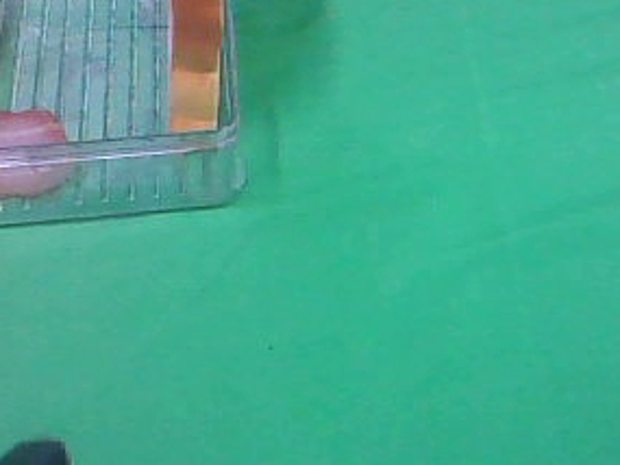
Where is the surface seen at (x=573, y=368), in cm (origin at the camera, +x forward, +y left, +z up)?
(40.4, -9.8, -5.1)

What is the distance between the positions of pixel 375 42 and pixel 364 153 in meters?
0.072

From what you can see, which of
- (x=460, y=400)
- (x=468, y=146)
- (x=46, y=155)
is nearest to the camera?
(x=460, y=400)

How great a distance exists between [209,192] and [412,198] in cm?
8.5

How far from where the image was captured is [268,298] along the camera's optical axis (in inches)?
16.89

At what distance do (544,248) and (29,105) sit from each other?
0.789 ft

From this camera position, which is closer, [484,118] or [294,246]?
[294,246]

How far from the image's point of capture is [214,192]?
0.457 meters

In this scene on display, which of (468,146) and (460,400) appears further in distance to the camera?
(468,146)

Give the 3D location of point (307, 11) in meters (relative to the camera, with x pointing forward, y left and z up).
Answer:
(0.534, 0.001, 0.109)

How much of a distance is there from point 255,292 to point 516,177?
12.4 centimetres

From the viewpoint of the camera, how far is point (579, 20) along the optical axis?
52.4cm

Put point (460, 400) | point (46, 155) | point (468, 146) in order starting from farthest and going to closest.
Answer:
point (468, 146), point (46, 155), point (460, 400)

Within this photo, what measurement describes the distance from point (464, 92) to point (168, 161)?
144mm

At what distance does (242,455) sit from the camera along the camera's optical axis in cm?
38.8

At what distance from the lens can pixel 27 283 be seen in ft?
1.438

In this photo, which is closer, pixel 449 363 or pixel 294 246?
pixel 449 363

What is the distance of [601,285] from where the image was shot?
16.82 inches

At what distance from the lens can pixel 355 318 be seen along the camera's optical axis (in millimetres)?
422

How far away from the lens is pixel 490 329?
416 millimetres

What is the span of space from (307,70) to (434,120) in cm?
6.6

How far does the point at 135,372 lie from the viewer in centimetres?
41.0

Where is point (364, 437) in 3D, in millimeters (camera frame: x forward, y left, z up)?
(390, -20, -74)
